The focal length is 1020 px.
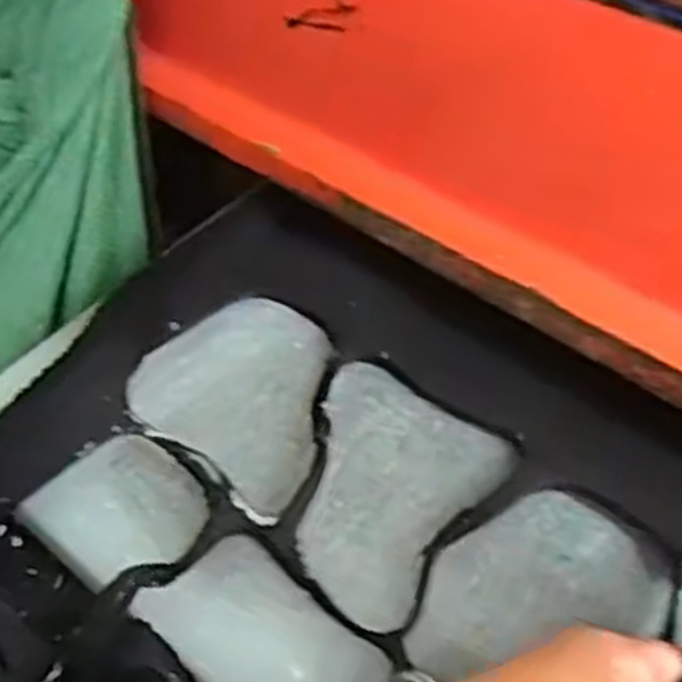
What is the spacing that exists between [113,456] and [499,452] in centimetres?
19.8

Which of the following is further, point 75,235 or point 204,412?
point 75,235

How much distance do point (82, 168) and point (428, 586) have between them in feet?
1.011

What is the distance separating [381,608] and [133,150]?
322 mm

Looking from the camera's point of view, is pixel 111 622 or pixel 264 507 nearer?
pixel 111 622

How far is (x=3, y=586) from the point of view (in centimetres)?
50.8

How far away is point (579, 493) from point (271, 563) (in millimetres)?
157

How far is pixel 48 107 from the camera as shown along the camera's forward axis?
56.7cm

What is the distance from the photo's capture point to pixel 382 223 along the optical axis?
570 millimetres

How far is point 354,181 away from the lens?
0.565 meters

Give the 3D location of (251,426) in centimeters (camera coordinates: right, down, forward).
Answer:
(-4.9, 4.6, 54.8)

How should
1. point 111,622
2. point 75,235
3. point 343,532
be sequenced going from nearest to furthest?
point 111,622
point 343,532
point 75,235

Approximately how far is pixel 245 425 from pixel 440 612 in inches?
5.61

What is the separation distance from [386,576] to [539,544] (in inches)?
3.03

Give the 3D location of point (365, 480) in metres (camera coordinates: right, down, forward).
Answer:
(0.011, 0.071, 0.528)

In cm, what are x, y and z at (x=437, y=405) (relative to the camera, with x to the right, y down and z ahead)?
(4.9, 3.5, 56.0)

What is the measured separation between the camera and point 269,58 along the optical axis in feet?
1.862

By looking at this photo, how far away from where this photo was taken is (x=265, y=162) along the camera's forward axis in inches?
23.54

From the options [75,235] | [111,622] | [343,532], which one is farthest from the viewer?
[75,235]

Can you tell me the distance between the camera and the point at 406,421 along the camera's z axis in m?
0.552

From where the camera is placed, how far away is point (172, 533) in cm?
50.9

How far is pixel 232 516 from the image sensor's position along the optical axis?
19.78 inches

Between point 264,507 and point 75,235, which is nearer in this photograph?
point 264,507
